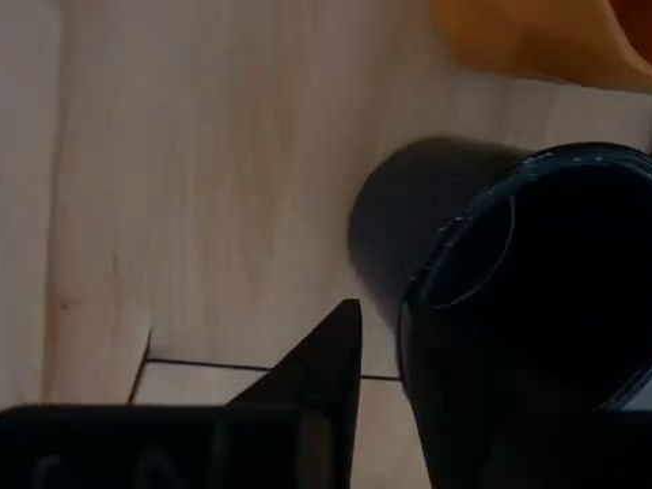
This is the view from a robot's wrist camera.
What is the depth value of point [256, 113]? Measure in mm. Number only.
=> 185
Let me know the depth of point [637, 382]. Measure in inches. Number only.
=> 5.1
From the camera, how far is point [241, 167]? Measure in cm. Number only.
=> 19.1
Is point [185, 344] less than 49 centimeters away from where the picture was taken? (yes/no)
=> Yes
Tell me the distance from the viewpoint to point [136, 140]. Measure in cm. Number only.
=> 21.9
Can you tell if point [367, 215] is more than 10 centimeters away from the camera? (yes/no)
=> Yes
